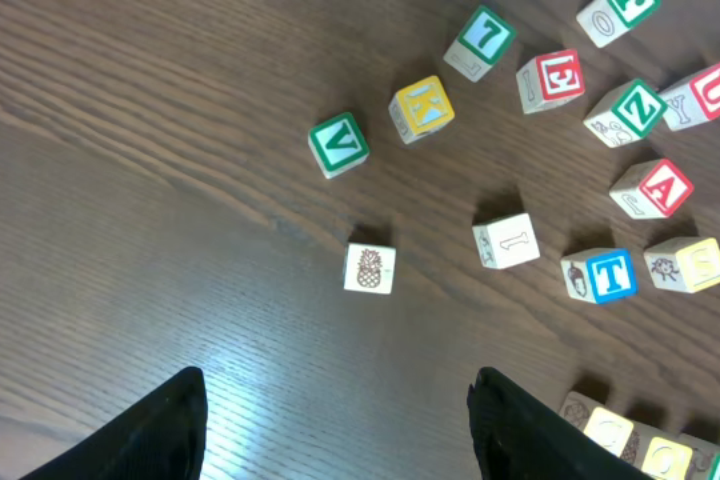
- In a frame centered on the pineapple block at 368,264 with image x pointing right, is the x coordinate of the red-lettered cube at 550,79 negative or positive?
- positive
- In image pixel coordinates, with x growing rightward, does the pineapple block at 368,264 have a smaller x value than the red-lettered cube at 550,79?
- yes
